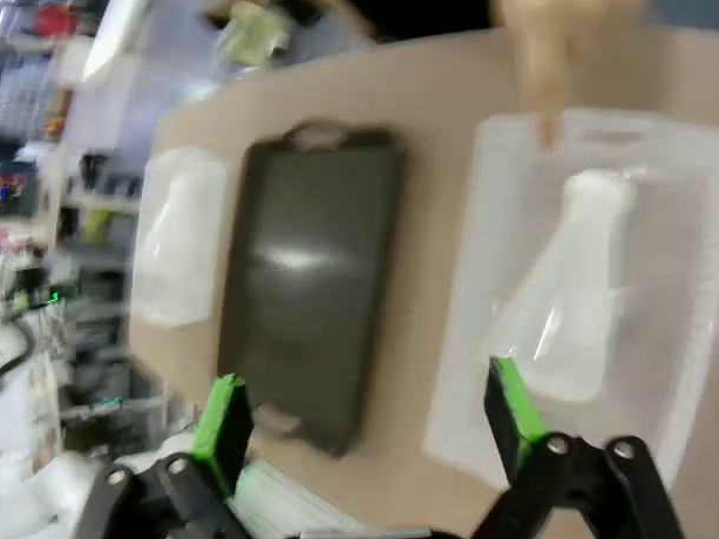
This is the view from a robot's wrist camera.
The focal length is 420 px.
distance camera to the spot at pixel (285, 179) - 23in.
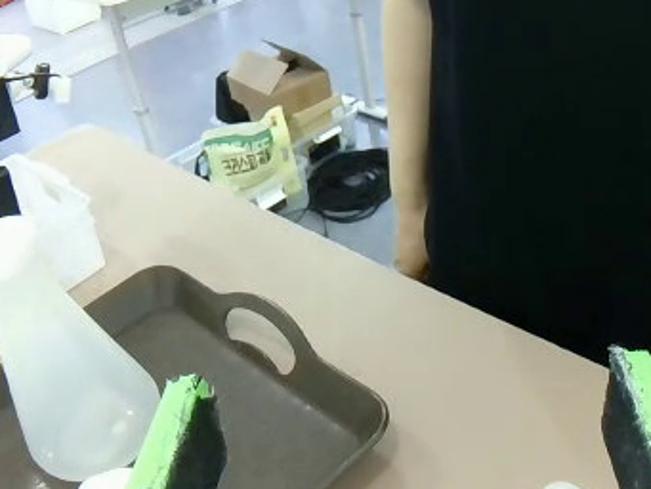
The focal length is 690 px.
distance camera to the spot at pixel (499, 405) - 17in.
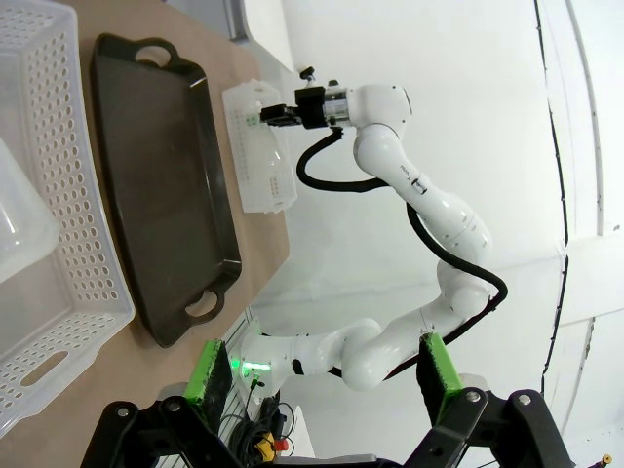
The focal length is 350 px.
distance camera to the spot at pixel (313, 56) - 60in.
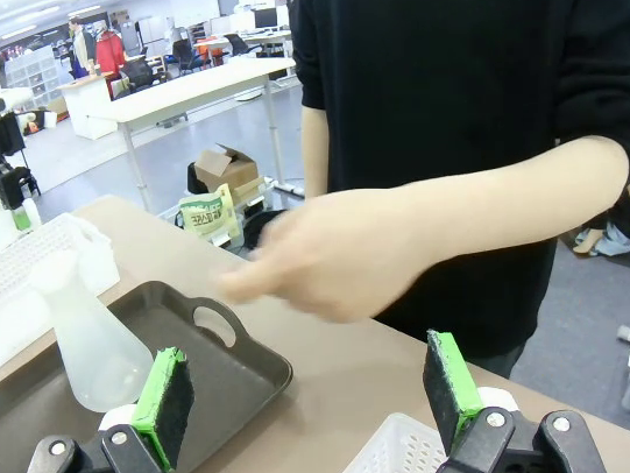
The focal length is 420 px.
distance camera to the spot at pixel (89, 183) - 137in.
